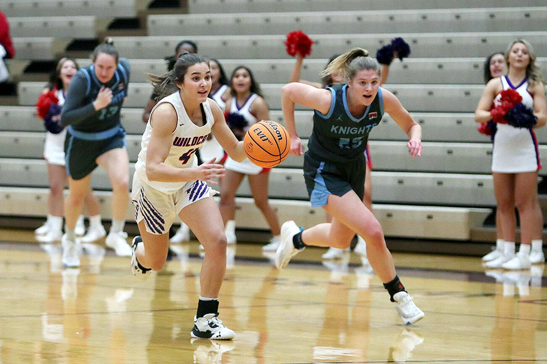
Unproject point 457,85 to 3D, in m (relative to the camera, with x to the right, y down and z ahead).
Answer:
(2.21, -1.16, 19.08)

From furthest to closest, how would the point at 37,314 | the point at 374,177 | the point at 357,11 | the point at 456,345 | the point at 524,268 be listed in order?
the point at 357,11 > the point at 374,177 > the point at 524,268 > the point at 37,314 > the point at 456,345

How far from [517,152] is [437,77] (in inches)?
217

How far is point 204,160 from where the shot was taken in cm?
1681

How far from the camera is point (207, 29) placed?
23.3 metres

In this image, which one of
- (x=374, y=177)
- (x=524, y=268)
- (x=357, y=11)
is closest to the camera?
(x=524, y=268)

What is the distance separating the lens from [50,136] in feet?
58.2

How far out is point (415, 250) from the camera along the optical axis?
16.9m

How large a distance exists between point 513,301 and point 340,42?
10.4m

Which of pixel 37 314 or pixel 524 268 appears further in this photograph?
pixel 524 268

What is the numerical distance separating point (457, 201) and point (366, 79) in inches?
312

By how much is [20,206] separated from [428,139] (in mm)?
5540

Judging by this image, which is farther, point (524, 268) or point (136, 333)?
point (524, 268)

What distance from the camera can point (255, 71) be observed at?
2119cm

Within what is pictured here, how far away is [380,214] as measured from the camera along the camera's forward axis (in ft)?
55.6

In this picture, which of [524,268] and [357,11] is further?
[357,11]

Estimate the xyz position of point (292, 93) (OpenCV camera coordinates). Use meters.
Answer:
(0.12, -0.56, 10.09)

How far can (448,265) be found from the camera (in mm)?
14992

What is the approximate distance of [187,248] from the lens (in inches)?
676

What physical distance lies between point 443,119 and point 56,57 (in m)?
8.38

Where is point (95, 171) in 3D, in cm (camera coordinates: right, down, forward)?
(-228, -13, 2037)

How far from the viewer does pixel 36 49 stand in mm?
24734

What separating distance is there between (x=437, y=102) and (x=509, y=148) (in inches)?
188
